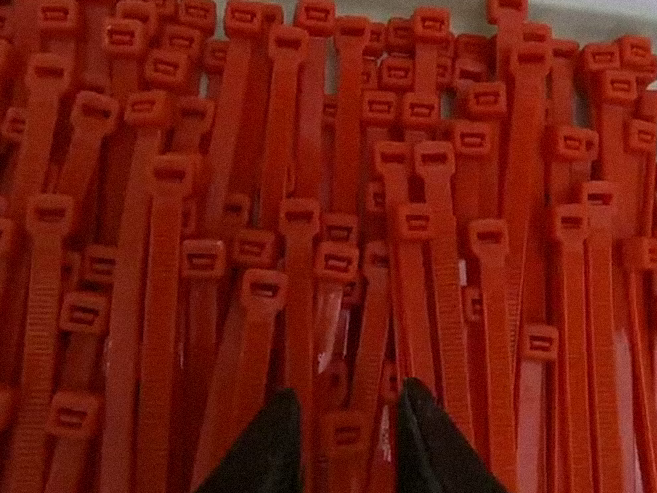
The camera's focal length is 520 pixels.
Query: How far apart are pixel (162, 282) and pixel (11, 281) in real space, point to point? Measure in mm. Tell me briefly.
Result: Around 31 mm.
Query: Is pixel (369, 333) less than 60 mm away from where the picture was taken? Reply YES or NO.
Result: NO
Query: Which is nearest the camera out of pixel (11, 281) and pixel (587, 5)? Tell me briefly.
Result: Going with pixel (11, 281).
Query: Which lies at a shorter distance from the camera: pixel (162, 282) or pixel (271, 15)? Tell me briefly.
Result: Looks like pixel (162, 282).
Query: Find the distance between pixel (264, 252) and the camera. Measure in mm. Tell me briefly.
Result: It's 113 mm away.
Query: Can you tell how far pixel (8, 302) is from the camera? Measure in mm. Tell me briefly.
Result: 106 mm from the camera.
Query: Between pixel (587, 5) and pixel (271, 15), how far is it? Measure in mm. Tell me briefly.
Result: I get 86 mm.
